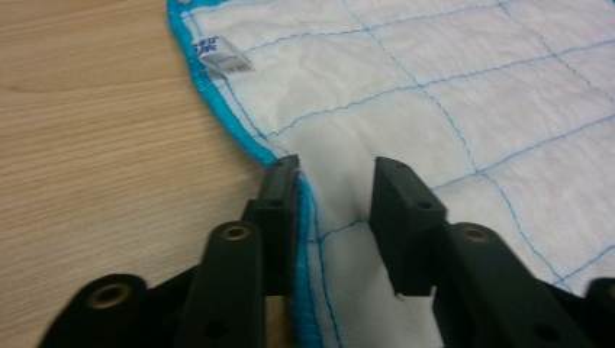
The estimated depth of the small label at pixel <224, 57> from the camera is 5.6 inches.
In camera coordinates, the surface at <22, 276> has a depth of 3.7 inches.
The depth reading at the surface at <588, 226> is 4.7 inches.
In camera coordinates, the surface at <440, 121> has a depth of 5.5 inches.
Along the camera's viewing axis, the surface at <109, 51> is 5.5 inches out.
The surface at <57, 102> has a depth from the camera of 4.9 inches.
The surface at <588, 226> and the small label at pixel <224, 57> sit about 6.5 inches from each other.
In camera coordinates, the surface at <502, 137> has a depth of 5.5 inches.
